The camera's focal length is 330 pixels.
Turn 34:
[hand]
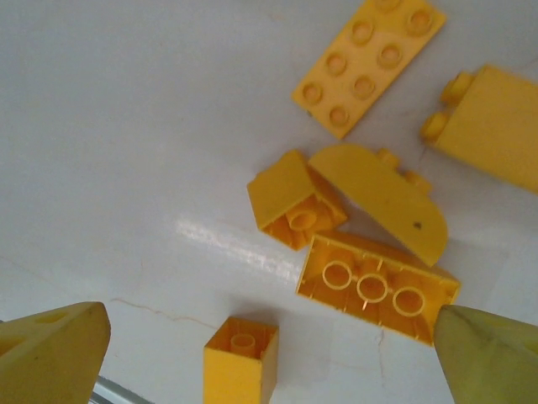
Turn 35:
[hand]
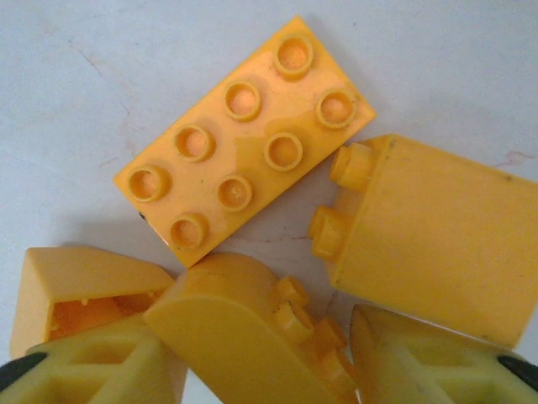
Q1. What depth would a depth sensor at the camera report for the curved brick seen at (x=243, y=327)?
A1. about 0.069 m

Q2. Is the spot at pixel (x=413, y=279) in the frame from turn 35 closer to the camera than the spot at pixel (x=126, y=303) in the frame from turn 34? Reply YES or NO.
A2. YES

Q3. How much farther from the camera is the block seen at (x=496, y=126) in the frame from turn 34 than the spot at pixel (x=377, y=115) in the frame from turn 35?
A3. 0.022 m

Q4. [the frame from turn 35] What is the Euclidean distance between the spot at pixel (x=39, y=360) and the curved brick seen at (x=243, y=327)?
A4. about 0.039 m

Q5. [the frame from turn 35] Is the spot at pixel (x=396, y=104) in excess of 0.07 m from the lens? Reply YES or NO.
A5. YES

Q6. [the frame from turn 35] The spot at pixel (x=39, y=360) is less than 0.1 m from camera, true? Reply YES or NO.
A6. YES

